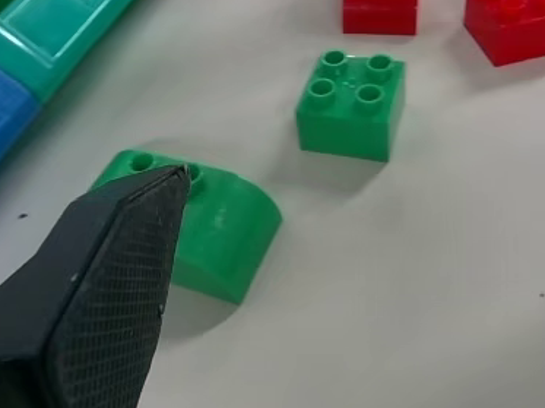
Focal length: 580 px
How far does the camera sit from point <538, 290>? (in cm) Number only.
15.7
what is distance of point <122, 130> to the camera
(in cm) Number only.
23.0
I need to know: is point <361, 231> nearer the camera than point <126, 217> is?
no
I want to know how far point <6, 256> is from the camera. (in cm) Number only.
20.1
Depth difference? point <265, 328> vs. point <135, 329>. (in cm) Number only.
8.8
